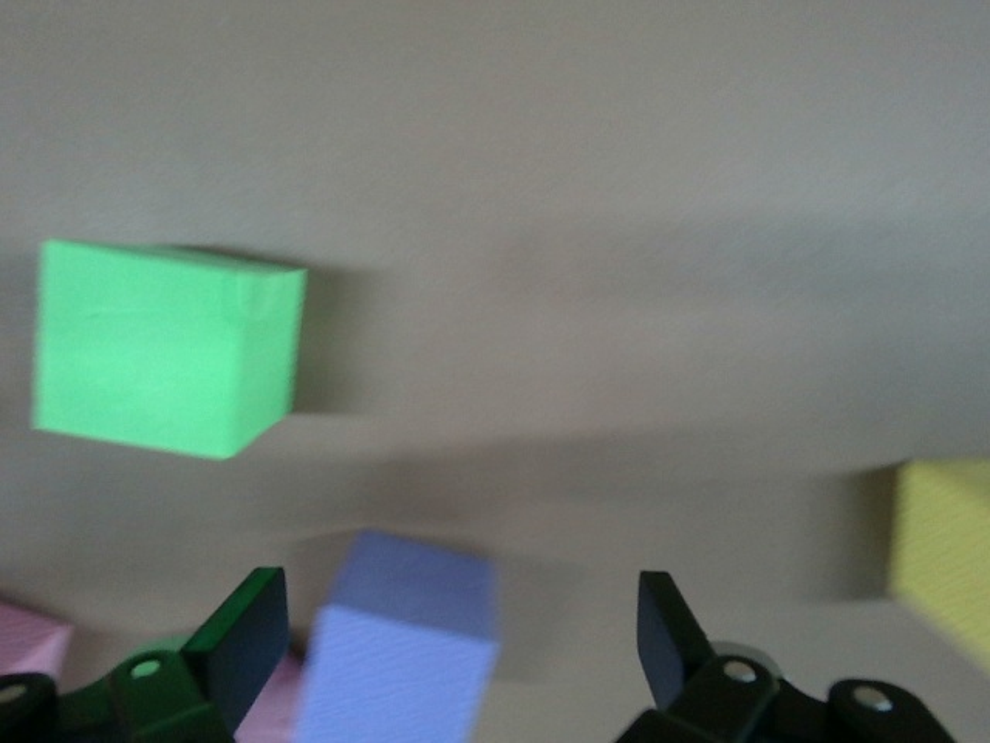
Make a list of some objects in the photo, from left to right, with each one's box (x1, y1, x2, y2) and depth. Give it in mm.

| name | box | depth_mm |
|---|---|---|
| green cube | [32, 240, 306, 458] | 184 |
| blue cube | [297, 531, 498, 743] | 203 |
| yellow cube | [891, 460, 990, 673] | 241 |

